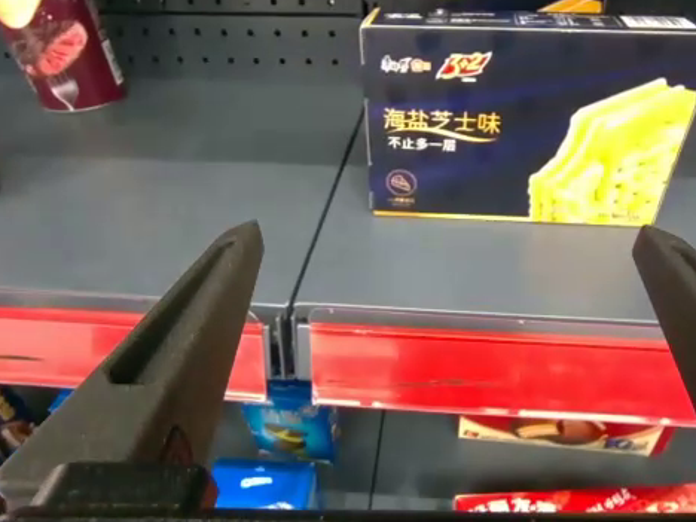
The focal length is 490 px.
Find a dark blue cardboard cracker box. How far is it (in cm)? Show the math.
Position in the image: (533, 106)
Opposite edges: (367, 112), (689, 122)
Apparent span = √((689 - 367)² + (122 - 112)²) = 322 px
True span ≈ 16.7 cm
Depth = focal length × true span / apparent span = 490 × 16.7 / 322 = 25.4 cm
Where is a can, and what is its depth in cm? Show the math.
Position in the image: (48, 15)
Opposite edges: (16, 60), (98, 18)
Apparent span = √((98 - 16)² + (60 - 18)²) = 92 px
True span ≈ 6.7 cm
Depth = focal length × true span / apparent span = 490 × 6.7 / 92 = 35.7 cm
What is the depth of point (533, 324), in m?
0.233
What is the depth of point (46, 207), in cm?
29.6
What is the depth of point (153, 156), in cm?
34.7
